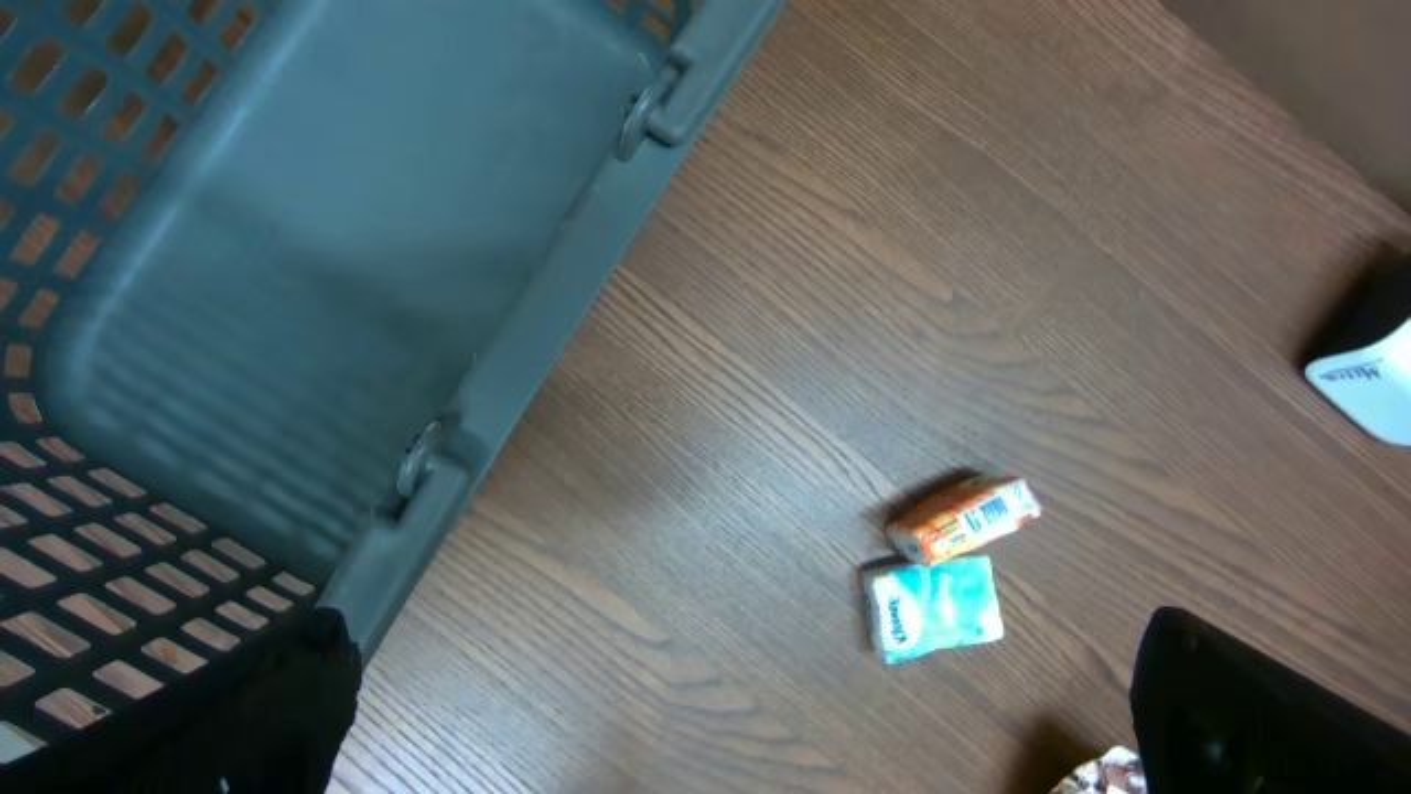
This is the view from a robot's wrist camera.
In the image, the green packet is, relative to the basket at pixel 336,186, on the right.
The way the green packet must go, vertically in the frame, to land at the basket at pixel 336,186 is up.
